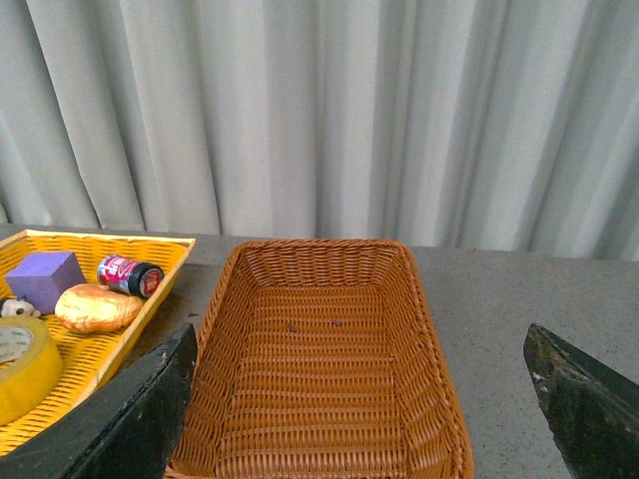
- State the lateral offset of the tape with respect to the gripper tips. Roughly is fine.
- Left: 12 inches
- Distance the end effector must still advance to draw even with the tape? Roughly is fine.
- 7 inches
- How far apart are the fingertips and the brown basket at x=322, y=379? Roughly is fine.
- 13 inches
